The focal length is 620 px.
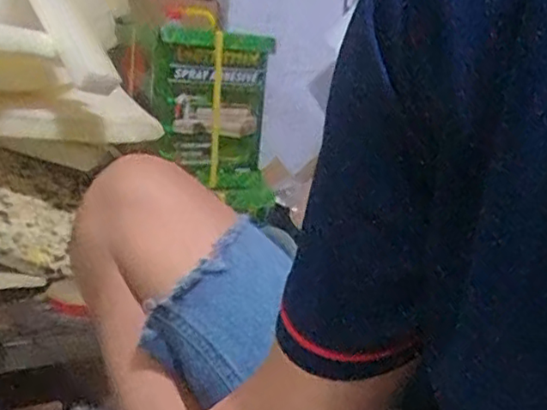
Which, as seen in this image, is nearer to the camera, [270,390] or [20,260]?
[270,390]

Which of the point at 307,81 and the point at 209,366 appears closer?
the point at 209,366

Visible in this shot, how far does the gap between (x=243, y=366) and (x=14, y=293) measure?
1.772 feet

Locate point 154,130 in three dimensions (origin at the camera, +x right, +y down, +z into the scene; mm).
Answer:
(-199, -125, 1031)

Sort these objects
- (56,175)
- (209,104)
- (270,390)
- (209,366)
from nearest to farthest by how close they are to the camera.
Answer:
(270,390) < (209,366) < (56,175) < (209,104)

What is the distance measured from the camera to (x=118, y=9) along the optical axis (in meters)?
1.52

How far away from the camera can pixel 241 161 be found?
1246 millimetres

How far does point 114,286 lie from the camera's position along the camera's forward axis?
1.588 feet

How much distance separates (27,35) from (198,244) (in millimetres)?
504

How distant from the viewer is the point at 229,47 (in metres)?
1.17

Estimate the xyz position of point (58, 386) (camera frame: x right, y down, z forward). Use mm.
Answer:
(-299, 253, 846)

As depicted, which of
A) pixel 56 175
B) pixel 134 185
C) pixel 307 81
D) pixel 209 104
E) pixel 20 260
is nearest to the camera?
pixel 134 185

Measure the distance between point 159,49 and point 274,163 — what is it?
0.52 m

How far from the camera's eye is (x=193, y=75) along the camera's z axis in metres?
1.17

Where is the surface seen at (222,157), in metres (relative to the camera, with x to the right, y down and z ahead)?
(-0.100, -0.094, 1.213)

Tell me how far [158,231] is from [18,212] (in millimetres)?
506

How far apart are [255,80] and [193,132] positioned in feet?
0.55

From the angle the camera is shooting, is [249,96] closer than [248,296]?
No

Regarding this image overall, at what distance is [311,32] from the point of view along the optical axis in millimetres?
1640

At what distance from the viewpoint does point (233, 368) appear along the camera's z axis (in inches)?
17.17

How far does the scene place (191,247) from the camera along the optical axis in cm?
53.6

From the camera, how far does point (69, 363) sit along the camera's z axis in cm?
83.1

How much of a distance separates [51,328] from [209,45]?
0.64 meters
